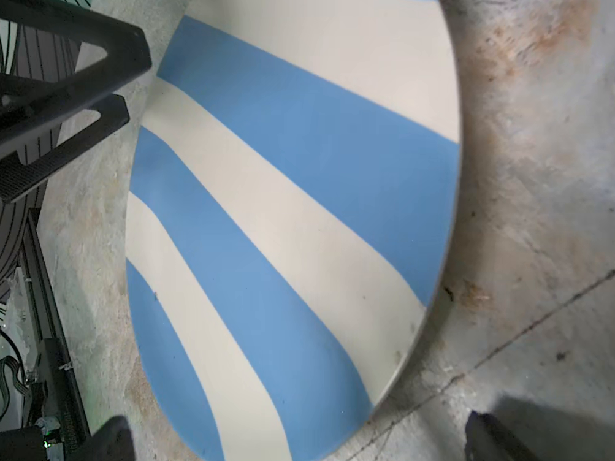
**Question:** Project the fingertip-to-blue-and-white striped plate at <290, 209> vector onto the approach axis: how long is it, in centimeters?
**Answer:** 6.8

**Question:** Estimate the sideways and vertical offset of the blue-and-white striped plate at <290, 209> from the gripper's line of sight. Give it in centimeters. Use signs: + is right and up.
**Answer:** (-0.1, +2.0)

